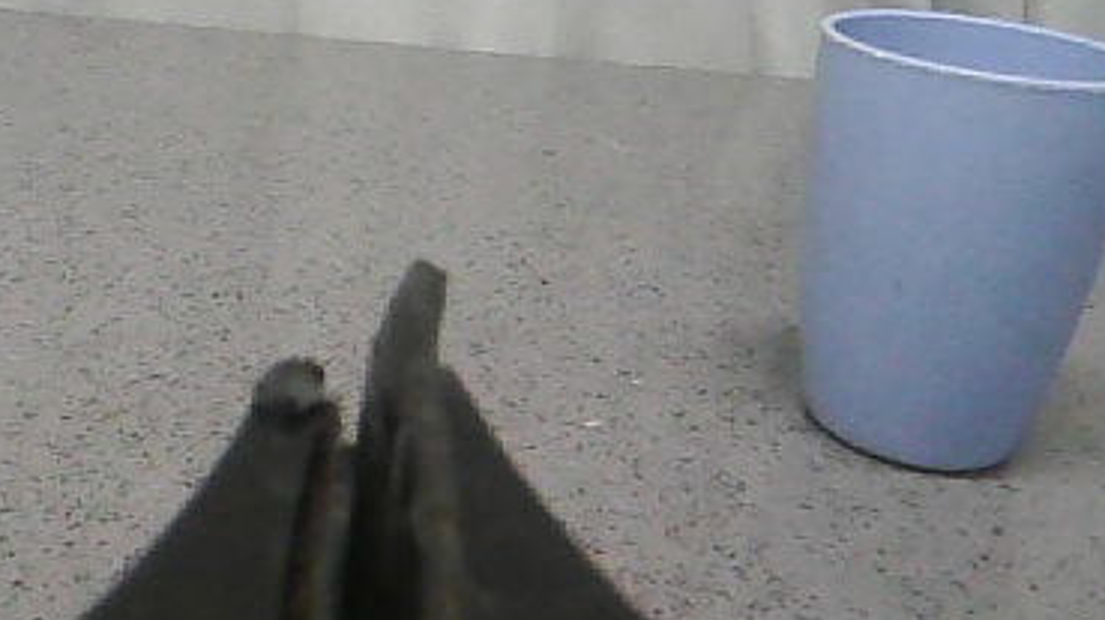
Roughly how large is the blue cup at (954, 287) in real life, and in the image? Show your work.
True size ~ 12.2 cm
Opposite edges: (929, 469), (993, 21)
Size in pixels = sqrt((993 - 929)**2 + (469 - 21)**2) = 453 px
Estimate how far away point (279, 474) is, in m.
0.094
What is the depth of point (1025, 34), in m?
0.397
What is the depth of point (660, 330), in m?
0.448
